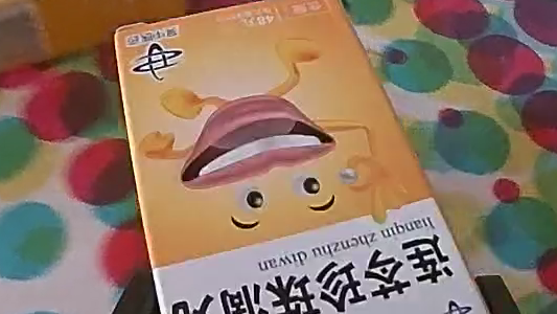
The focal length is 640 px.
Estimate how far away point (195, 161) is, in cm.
11.0
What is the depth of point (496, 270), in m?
0.164
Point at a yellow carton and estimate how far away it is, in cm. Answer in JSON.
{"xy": [316, 290], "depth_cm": 9.5}
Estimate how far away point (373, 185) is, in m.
0.107
